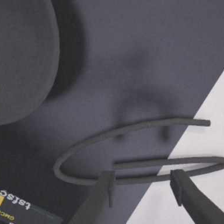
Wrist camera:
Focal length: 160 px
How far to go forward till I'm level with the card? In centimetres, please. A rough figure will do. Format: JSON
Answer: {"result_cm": 6}
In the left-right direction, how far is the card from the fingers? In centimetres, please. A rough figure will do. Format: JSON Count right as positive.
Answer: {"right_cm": -15}
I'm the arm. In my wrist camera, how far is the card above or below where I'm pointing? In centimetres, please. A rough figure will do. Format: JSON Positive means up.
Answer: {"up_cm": -8}
